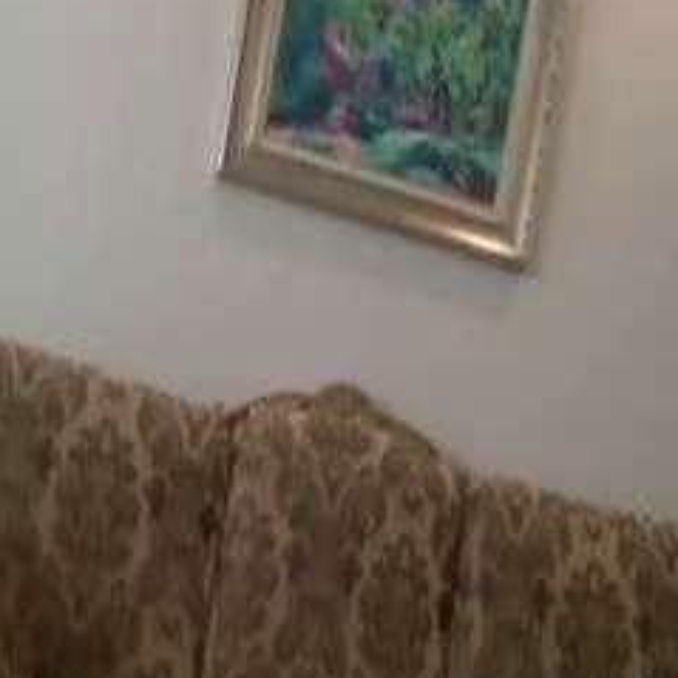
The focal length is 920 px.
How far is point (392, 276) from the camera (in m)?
2.301
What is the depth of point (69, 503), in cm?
186.6
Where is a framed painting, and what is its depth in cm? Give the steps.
Location: (404, 15)
Endpoints: (246, 23), (554, 75)
Size in pixels = √((554 − 246)² + (75 − 23)²) = 312 px
Actual size ≈ 77.7 cm
Depth = focal length × actual size / size in pixels = 920 × 77.7 / 312 = 229.1 cm
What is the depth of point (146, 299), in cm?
221.1
